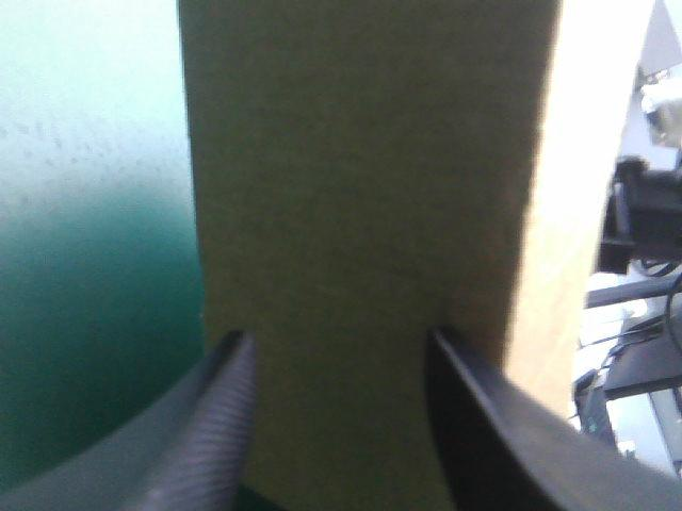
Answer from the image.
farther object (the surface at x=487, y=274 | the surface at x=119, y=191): surface at x=119, y=191
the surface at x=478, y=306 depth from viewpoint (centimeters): 11.6
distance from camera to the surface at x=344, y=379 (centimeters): 14.1
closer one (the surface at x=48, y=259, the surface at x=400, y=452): surface at x=400, y=452
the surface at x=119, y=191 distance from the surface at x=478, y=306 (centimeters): 26.0
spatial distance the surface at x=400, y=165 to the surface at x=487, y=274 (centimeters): 3.0
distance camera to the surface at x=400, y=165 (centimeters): 11.8
